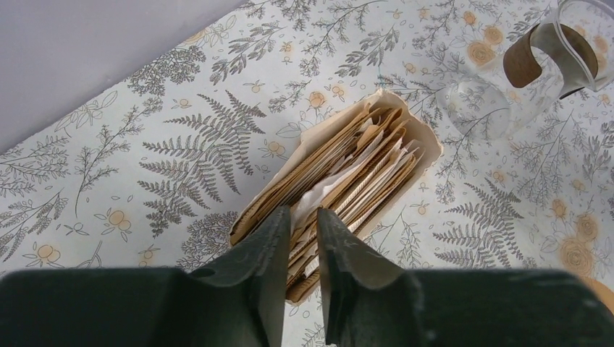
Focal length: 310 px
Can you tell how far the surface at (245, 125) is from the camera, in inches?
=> 12.4 in
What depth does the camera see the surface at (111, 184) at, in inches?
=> 11.0 in
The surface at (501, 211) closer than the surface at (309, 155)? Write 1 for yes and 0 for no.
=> 0
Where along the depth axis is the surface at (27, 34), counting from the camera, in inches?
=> 9.5 in
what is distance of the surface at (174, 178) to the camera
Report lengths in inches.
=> 11.4 in
